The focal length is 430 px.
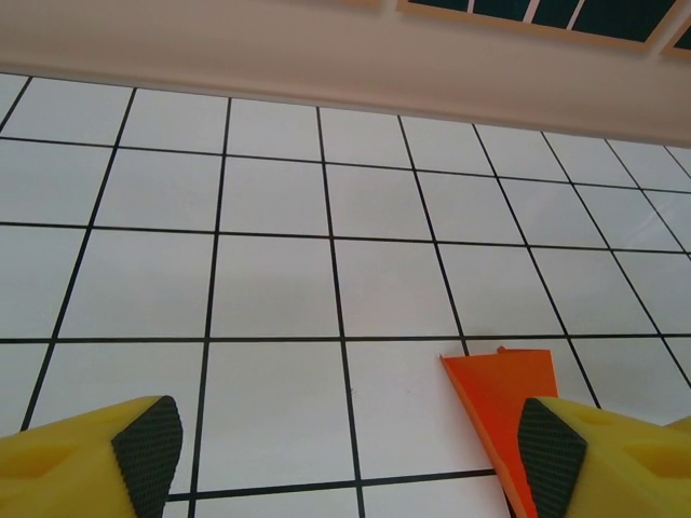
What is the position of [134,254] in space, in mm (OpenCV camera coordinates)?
(-166, -6, 336)

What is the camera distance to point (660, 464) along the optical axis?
6.9cm

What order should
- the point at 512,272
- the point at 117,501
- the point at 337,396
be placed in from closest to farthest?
the point at 117,501 < the point at 337,396 < the point at 512,272

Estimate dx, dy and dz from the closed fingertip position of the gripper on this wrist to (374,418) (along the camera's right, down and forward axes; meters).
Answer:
(0.020, 0.074, 0.201)

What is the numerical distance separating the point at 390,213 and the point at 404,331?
129 millimetres

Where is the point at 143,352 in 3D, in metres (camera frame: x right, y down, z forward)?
(-0.138, 0.062, 0.292)

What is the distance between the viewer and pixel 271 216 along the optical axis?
38.6 centimetres

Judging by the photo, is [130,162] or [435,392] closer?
[435,392]

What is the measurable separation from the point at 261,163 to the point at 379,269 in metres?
0.16

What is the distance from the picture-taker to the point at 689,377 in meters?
0.37

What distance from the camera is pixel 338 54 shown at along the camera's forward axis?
492 mm

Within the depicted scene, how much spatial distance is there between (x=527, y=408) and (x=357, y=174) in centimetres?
37.4

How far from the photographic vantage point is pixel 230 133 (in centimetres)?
44.3

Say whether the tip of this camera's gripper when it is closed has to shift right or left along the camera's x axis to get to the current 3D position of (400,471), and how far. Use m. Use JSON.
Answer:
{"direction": "right", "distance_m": 0.035}

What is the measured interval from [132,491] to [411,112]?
1.776ft

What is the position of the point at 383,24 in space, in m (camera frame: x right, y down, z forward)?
(0.045, -0.264, 0.472)

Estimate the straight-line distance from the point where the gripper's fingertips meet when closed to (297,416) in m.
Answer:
0.21

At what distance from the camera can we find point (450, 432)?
0.981ft

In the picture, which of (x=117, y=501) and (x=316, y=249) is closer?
(x=117, y=501)

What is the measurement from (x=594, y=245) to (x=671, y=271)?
0.09 m

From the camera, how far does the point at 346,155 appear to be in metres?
0.46

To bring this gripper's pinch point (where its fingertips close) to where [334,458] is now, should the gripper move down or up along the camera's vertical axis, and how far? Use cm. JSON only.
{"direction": "down", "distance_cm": 9.3}

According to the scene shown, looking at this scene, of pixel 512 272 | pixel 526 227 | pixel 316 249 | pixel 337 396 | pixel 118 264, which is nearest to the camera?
pixel 337 396

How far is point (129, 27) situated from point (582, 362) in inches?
21.57

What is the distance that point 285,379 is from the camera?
0.981 feet

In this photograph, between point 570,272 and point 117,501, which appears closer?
point 117,501

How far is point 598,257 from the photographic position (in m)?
0.44
